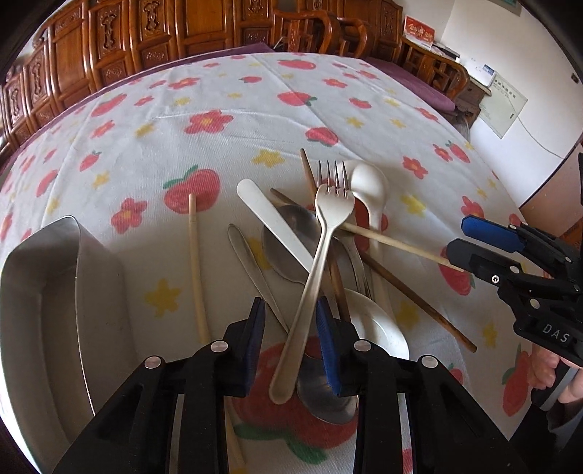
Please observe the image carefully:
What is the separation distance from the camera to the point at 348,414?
0.103 m

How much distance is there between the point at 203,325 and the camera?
0.123 m

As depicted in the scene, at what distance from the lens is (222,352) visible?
71 millimetres

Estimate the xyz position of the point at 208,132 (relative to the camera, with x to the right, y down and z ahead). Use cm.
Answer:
(-8.8, -12.2, 20.3)

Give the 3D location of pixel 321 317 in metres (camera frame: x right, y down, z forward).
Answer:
(0.014, 0.032, 0.100)

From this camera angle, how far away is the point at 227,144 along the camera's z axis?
0.196 metres

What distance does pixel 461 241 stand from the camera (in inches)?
4.40

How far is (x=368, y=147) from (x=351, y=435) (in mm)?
262

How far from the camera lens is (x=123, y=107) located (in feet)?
0.774

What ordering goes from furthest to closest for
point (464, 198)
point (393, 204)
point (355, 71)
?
point (355, 71), point (464, 198), point (393, 204)

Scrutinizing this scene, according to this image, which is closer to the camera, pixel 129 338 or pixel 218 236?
pixel 129 338

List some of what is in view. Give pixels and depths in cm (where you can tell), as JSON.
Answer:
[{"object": "metal spoon", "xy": [279, 253], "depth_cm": 14.6}, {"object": "cream fork", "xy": [328, 219], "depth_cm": 12.8}, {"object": "white spoon", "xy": [368, 182], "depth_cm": 15.9}, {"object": "metal tray", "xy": [44, 292]}]

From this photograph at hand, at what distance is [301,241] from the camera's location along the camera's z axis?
143 mm

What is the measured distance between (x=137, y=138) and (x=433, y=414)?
32.4 cm

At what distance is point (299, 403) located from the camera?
0.108m

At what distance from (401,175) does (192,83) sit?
13.59 inches

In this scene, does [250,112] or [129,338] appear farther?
[250,112]

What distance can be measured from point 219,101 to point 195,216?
19.2 centimetres
